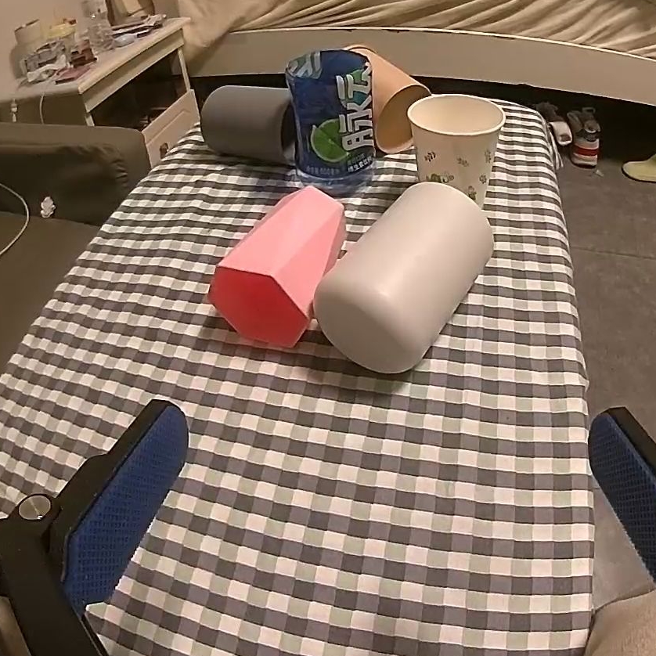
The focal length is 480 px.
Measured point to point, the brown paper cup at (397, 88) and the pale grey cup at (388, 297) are 23 centimeters apart.
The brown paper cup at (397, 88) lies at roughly 40 centimeters from the camera.
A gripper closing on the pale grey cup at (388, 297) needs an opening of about 6 centimeters.
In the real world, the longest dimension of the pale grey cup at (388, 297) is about 11 centimeters.
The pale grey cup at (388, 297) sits 24 centimeters from the camera.
